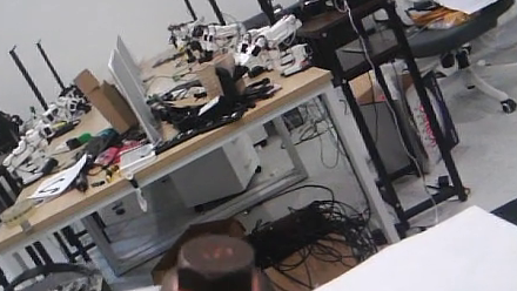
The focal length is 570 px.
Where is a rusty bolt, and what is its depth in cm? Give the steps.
Location: (216, 264)
Opposite edges: (176, 270), (254, 270)
Size in the image = 254 − 176 = 78 px
Physical size ≈ 1.4 cm
Distance from the camera = focal length × physical size / size in the image = 570 × 1.4 / 78 = 10.2 cm
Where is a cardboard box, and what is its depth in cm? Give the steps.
Location: (105, 96)
Opposite edges: (82, 71), (132, 127)
Size in the image = √((132 − 82)² + (127 − 71)²) = 75 px
Physical size ≈ 28.1 cm
Distance from the camera = focal length × physical size / size in the image = 570 × 28.1 / 75 = 213.6 cm
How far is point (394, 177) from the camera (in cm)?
251.9
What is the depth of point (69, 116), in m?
3.249
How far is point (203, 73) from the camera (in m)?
2.070
